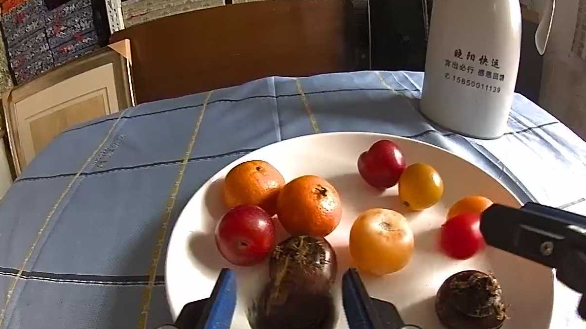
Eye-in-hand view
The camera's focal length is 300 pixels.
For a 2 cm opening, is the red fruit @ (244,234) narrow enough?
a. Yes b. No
b
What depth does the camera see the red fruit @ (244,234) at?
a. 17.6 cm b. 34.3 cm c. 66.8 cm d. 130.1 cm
a
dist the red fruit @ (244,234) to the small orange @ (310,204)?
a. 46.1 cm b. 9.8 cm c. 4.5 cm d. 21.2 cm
c
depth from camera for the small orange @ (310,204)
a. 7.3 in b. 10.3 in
a
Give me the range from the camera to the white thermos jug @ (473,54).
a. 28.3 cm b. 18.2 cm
a
